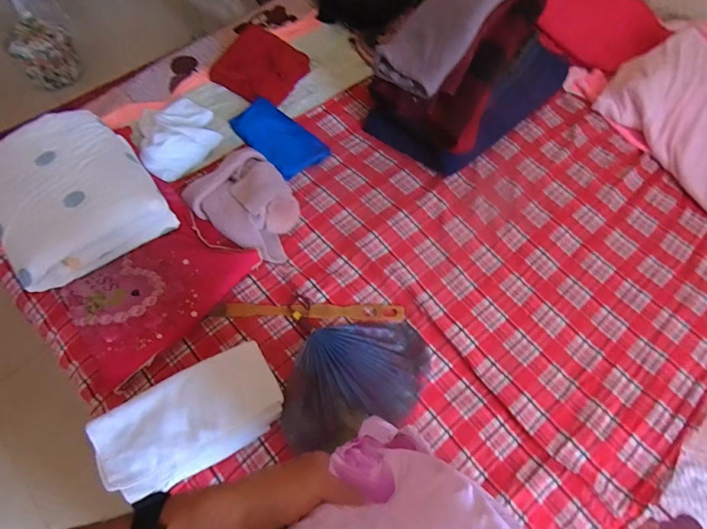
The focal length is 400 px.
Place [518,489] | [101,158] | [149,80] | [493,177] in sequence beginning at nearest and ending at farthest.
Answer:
[518,489] → [101,158] → [493,177] → [149,80]

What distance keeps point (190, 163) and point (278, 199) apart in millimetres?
331

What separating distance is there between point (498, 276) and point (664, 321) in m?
0.402

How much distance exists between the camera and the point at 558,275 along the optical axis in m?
1.018

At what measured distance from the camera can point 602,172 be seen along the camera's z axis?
1161 mm

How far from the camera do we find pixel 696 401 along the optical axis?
2.914ft

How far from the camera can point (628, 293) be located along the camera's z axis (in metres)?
0.998

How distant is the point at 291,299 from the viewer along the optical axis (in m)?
0.980

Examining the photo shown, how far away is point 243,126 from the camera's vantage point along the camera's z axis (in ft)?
3.934

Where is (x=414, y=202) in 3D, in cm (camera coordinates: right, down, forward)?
(16.4, -16.9, 108.3)

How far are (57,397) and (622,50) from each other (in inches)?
96.58

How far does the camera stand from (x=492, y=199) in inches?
43.45

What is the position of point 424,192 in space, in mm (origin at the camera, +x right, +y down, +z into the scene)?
(195, -198, 1102)

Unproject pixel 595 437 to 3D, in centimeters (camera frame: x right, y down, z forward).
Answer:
(51.4, 36.7, 84.8)

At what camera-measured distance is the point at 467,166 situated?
114.3cm

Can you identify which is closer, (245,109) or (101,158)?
(101,158)

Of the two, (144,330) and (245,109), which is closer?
(144,330)

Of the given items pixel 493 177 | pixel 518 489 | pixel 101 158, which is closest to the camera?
pixel 518 489

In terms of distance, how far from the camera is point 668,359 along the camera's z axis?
3.047 feet

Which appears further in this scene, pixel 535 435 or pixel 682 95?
pixel 682 95

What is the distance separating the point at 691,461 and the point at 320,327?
83.3 centimetres

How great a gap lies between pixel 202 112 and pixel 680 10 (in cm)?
168.6

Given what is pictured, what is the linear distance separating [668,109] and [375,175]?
0.862 meters
